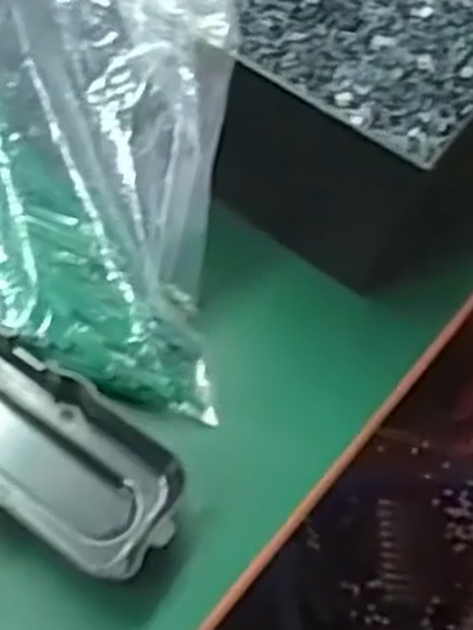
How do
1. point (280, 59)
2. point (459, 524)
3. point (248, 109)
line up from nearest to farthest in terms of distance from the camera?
1. point (248, 109)
2. point (280, 59)
3. point (459, 524)

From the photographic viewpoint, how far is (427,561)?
72.5 centimetres

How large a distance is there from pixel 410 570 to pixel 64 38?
1.654ft

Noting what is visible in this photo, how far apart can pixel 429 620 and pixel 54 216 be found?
0.462 metres

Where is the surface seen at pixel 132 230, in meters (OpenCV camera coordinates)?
(-0.040, -0.032, 0.361)

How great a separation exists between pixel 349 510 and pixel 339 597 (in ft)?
0.219

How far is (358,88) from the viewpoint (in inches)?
15.54

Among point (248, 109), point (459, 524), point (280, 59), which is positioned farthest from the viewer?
point (459, 524)

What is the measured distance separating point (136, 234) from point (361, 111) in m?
0.102

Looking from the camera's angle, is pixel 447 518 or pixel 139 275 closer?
pixel 139 275

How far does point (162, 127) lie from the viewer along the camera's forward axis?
0.356 m

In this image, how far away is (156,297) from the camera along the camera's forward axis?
0.359 metres

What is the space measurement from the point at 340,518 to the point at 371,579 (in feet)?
0.239

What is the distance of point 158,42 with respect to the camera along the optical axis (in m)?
0.352

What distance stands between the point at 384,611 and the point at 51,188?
1.533 feet

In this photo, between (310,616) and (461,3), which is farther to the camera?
(310,616)

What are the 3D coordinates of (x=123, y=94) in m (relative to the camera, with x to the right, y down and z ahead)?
(-0.042, -0.083, 0.354)

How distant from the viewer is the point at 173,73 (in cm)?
35.2

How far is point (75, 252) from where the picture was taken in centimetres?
36.7

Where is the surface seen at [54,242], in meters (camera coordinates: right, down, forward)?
(-0.071, -0.028, 0.367)

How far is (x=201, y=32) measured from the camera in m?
0.349

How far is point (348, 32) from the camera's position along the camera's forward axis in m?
0.432

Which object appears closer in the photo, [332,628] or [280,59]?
[280,59]
